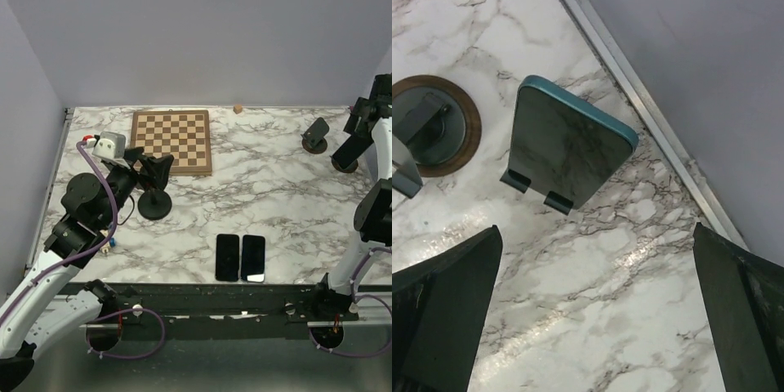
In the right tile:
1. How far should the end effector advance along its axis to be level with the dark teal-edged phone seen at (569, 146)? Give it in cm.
7.1 centimetres ahead.
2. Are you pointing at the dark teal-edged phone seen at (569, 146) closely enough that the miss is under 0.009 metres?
no
